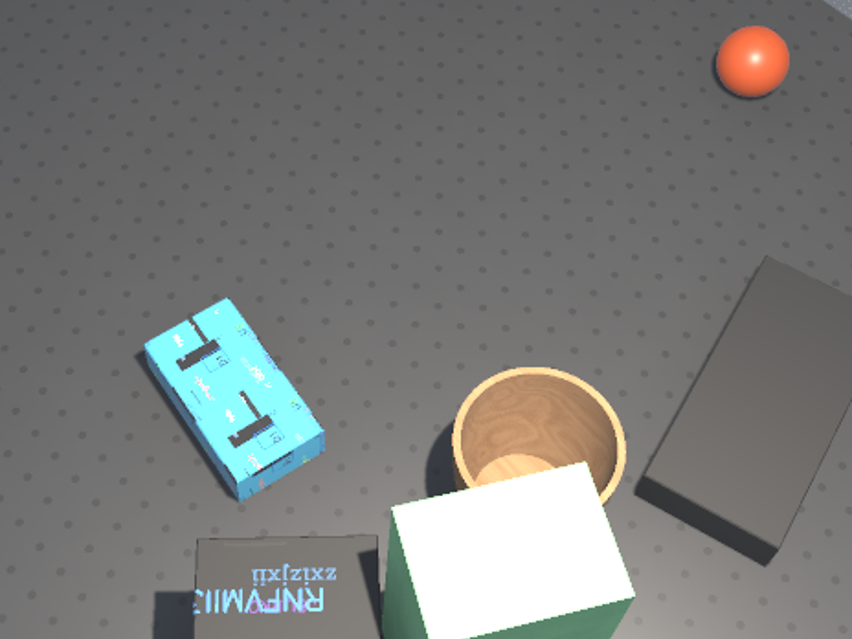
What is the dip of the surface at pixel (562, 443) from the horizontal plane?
Approximately 78°.
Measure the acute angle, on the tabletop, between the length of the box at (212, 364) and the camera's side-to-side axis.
Approximately 54°.
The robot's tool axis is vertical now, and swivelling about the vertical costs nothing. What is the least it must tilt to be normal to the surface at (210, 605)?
Approximately 0°.
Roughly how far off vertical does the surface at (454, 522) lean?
Approximately 90°.
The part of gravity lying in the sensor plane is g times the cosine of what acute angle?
Approximately 60°.
